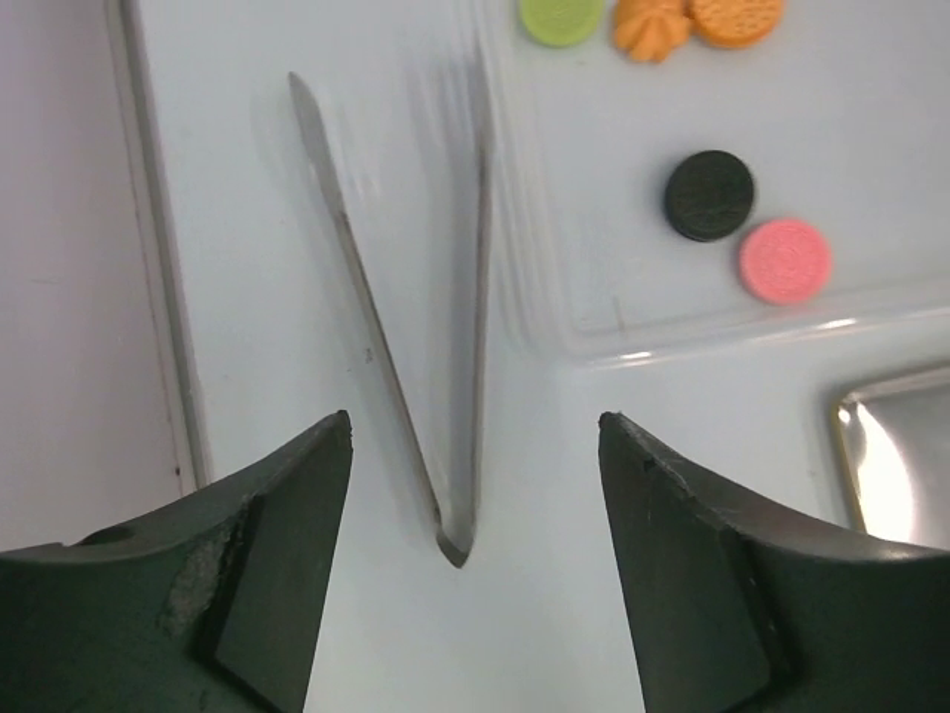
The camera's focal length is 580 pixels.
width of the pink cookie located at x=787, y=256:
1.8 inches
width (the black cookie located at x=710, y=189):
1.7 inches
range to the black cookie located at x=710, y=189:
11.5 inches
